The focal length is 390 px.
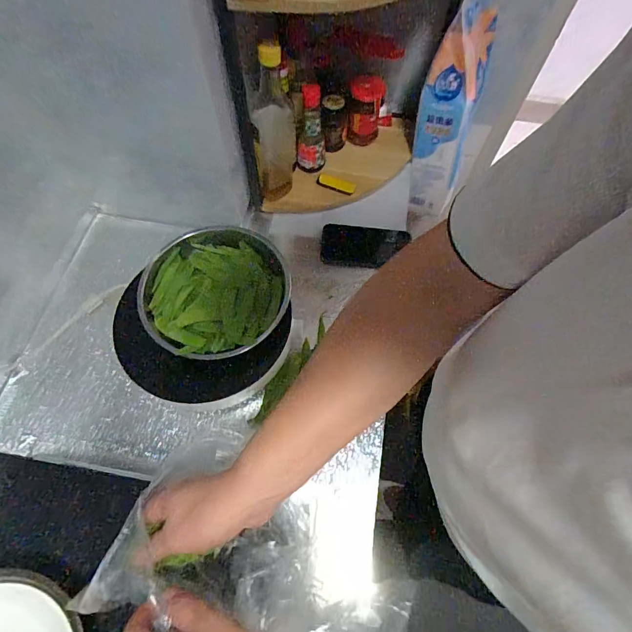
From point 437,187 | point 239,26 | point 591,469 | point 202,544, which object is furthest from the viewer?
point 437,187

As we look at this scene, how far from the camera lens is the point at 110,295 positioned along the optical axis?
2.097 feet

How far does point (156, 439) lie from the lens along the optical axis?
56.4cm

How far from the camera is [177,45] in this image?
0.487 meters

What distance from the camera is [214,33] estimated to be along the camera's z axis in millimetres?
472

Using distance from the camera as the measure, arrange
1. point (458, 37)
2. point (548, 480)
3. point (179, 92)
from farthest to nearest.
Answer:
1. point (458, 37)
2. point (179, 92)
3. point (548, 480)

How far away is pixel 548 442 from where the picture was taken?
0.794ft

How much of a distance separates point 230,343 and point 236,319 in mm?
36

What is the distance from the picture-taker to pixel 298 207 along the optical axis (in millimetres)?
764

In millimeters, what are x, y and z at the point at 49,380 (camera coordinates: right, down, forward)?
(-412, 99, 604)

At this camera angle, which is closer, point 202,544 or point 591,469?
point 591,469

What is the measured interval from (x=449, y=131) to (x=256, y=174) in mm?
372

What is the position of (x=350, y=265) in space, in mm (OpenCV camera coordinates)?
(62, -89, 693)

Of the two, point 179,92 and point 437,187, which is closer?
point 179,92

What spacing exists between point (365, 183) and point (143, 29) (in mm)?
446

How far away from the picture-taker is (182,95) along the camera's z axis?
55.1 centimetres

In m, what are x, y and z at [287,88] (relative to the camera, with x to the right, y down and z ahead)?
(-0.046, -0.363, 0.625)

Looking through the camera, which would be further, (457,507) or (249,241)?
(249,241)

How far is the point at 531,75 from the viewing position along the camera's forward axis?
75.5 centimetres

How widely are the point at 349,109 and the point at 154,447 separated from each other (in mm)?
659

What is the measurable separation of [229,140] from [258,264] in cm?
20.9

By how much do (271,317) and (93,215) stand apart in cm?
43.3

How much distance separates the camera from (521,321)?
25.9 centimetres
